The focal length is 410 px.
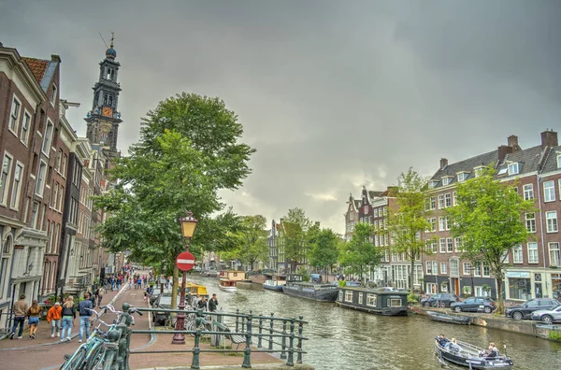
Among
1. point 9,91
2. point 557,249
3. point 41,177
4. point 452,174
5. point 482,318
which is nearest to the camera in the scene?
point 9,91

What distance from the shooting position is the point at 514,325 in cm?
3108

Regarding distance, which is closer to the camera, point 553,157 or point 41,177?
point 41,177

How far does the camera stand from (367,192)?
3103 inches

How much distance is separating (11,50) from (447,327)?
3495 cm

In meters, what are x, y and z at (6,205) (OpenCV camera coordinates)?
(-13.36, 0.98, 20.16)

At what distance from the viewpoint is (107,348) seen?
21.3 ft

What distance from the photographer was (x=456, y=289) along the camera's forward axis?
180 feet

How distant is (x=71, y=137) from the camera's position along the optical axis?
3541 centimetres

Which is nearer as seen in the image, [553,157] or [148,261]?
[148,261]

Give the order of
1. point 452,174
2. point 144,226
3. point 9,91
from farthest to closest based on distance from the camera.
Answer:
point 452,174
point 144,226
point 9,91

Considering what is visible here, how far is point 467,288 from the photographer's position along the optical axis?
171ft

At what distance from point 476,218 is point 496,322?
29.7 feet

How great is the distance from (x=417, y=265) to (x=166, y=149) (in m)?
49.9

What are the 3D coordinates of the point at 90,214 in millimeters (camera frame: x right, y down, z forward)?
(-24592, 3807, 53500)

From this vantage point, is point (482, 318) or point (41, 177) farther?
point (482, 318)

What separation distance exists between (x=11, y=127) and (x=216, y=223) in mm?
12874

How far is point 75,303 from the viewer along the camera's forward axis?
1195 inches

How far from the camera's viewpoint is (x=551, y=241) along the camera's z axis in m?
43.2

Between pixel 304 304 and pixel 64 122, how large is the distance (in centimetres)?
3729

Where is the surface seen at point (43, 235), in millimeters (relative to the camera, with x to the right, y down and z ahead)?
(-15586, 3351, 27219)

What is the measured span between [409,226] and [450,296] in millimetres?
9906

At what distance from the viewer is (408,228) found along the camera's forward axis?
2019 inches
